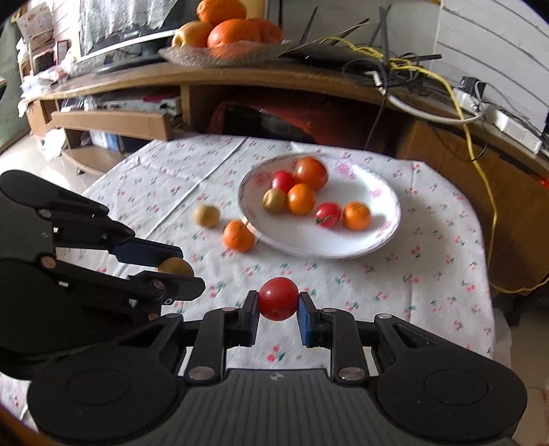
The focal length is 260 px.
Input: Next: the surface at 211,90 or the surface at 481,294, which is closer to the camera?
Output: The surface at 481,294.
Input: Along the viewing direction, how far away is the surface at 472,345, in millimetres?
Output: Approximately 180 mm.
Input: distance from camera to the surface at 241,198, in millimetres?
Output: Somewhere near 271 mm.
